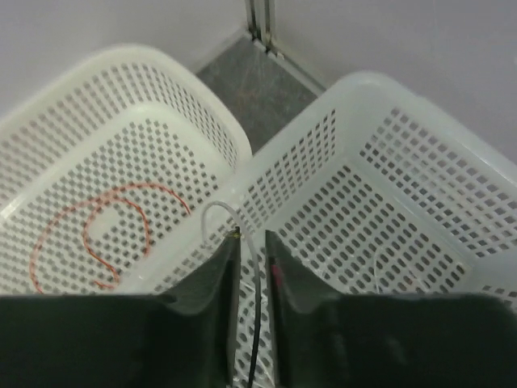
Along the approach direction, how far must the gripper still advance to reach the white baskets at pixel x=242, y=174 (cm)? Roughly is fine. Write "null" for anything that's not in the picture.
10 cm.
